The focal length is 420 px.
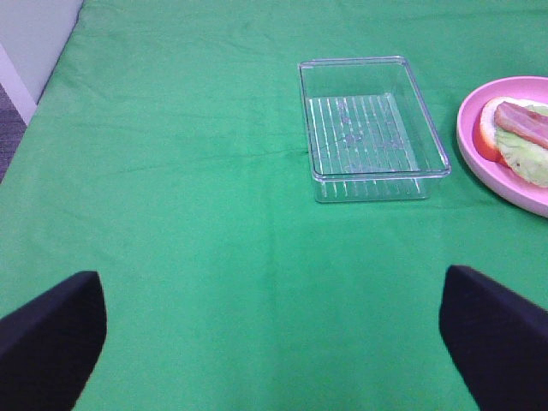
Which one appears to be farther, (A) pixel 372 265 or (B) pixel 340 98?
(B) pixel 340 98

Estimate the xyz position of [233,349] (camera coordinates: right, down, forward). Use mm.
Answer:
(-32, 135, 352)

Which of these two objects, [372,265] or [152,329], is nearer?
[152,329]

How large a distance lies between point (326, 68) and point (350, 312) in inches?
11.90

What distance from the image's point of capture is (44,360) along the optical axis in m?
0.091

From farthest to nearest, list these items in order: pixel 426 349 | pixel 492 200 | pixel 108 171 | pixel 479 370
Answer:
pixel 108 171, pixel 492 200, pixel 426 349, pixel 479 370

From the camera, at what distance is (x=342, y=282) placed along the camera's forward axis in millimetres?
388

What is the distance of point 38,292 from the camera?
386mm

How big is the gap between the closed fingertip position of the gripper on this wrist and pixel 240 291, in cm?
27.2

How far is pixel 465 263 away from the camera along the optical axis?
398 millimetres

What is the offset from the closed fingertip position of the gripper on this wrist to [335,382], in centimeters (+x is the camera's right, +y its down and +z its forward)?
(5.0, 12.2, 21.4)

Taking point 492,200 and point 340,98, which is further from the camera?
point 340,98

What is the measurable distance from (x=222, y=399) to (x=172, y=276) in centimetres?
11.7

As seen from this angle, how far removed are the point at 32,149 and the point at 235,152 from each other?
0.239 meters

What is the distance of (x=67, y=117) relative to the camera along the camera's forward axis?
0.534 m

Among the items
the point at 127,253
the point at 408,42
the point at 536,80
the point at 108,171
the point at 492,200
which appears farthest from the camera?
the point at 408,42

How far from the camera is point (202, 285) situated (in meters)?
0.388

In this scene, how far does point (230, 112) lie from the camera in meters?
0.537

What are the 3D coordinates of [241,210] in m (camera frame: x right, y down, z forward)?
(-0.033, 0.024, 0.440)

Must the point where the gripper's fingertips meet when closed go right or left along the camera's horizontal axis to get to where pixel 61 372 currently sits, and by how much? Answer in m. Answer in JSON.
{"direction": "left", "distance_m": 0.048}

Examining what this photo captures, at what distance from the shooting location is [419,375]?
337 millimetres

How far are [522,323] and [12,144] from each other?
1.946ft

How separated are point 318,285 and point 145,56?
424mm

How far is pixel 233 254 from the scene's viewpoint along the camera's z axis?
408 mm

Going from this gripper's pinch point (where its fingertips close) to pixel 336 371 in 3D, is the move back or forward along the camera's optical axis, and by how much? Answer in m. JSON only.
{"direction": "forward", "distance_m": 0.219}

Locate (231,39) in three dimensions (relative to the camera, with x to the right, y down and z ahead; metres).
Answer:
(-0.061, -0.222, 0.641)

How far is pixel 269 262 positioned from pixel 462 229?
19.5cm
